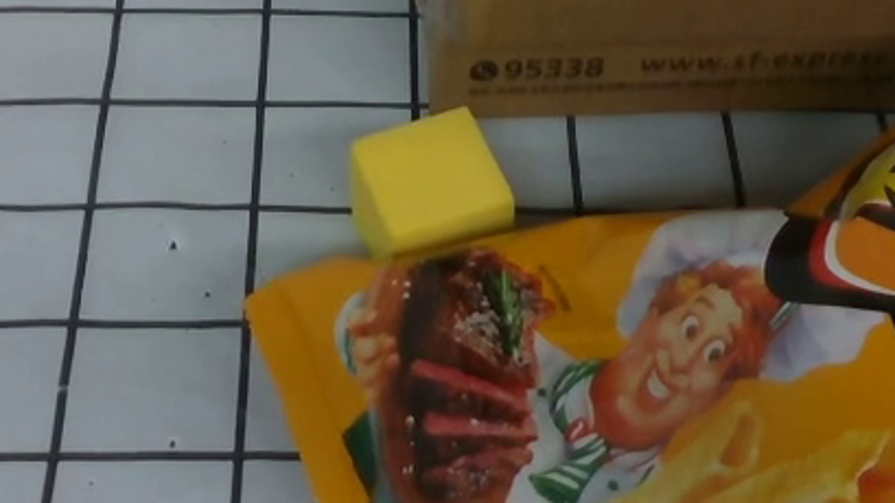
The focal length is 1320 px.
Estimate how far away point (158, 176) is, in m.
0.409
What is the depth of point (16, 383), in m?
0.367
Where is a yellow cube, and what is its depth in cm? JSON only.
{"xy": [429, 180], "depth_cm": 36.1}
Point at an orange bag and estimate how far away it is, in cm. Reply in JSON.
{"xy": [657, 388], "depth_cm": 29.3}
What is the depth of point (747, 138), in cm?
41.8
